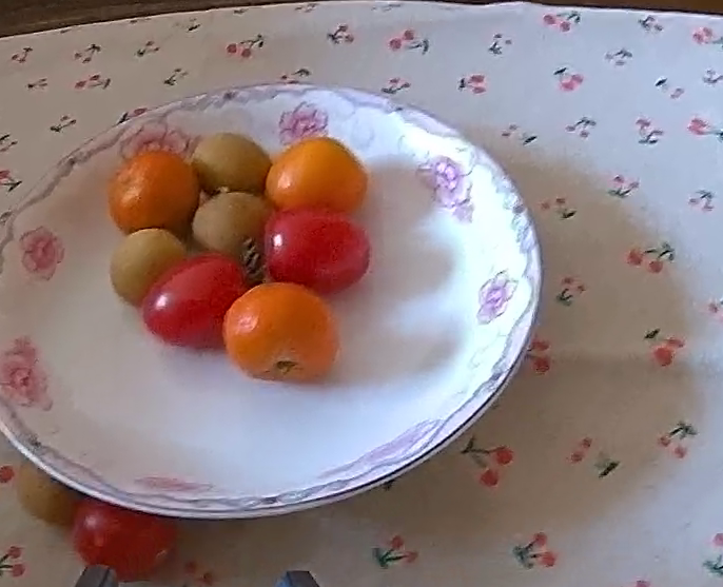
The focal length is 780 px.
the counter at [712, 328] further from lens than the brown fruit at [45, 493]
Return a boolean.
True
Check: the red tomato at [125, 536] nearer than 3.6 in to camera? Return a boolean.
False
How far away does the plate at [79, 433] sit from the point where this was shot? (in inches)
Around 8.7 in.
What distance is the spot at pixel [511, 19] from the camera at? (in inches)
Around 15.0 in.
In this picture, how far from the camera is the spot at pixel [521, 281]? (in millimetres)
Around 238 mm.
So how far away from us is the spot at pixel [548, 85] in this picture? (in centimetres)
Around 35.3 cm.
